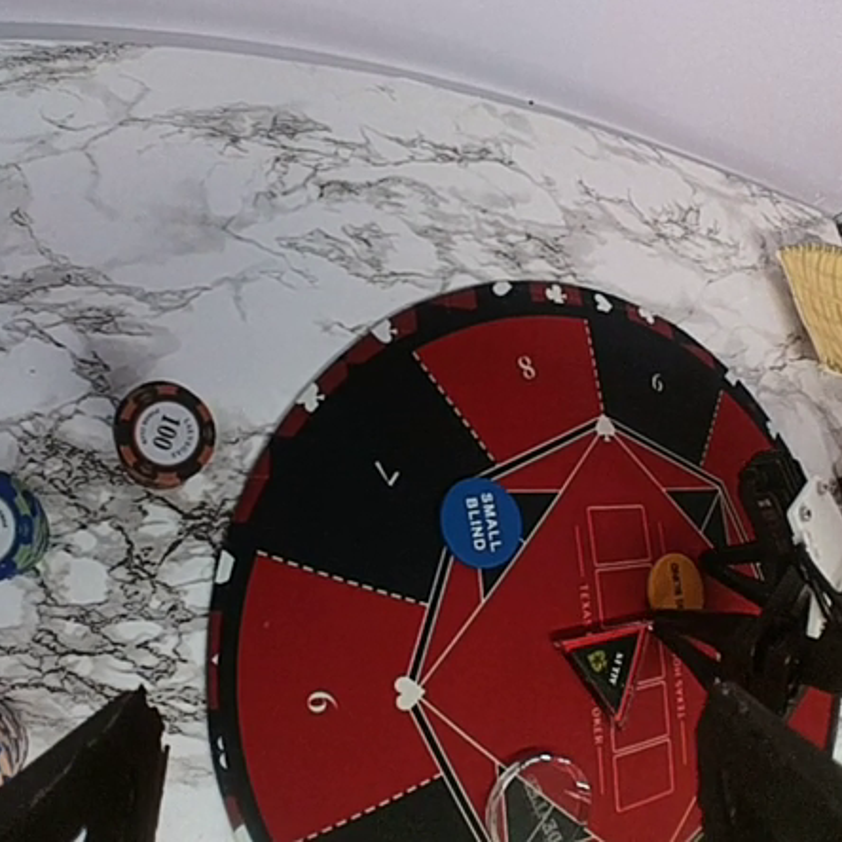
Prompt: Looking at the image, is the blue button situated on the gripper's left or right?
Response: right

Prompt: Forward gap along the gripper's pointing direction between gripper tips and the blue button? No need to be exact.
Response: about 22 cm

